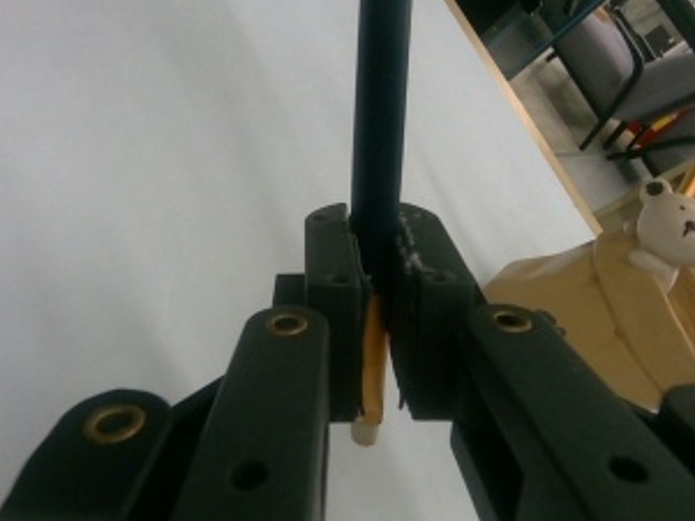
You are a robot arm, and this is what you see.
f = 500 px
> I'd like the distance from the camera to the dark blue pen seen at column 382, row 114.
9.6 cm
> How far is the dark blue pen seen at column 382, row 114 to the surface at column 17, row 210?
10.1 cm
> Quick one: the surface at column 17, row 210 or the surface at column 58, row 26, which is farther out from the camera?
the surface at column 58, row 26
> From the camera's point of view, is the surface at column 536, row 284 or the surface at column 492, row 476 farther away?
the surface at column 536, row 284
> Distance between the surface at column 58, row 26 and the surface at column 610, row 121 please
384.8 cm
